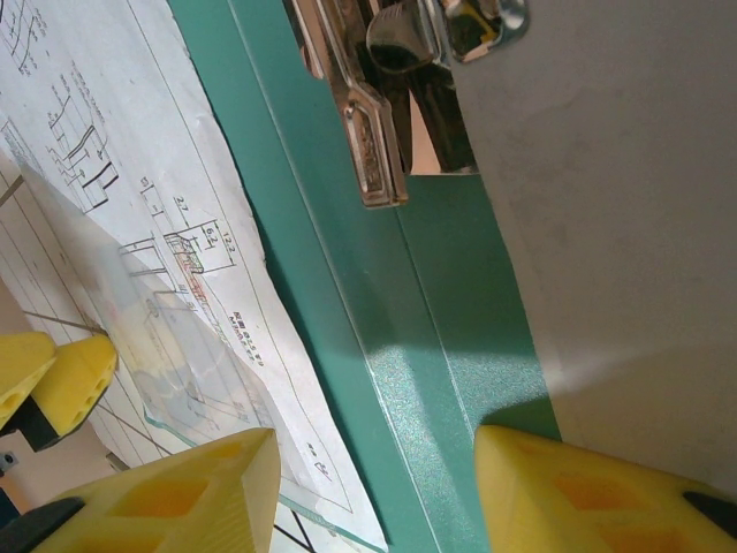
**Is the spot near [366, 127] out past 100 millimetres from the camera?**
No.

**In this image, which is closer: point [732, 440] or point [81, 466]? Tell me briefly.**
Point [732, 440] is closer to the camera.

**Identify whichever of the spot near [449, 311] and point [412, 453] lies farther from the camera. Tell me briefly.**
Point [412, 453] is the farther one.

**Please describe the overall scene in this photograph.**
The photograph shows a close view of a green surface with a shiny metal mechanism near the top and a plain greyish panel or sheet on the right. A paper with technical drawings lies on the left, partly covered by something transparent. Yellow gripper fingers with openings in them extend into the view from the bottom, and another yellow object appears at the left edge.

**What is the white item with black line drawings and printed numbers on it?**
It is a sheet of paper bearing technical drawings with dimensions.

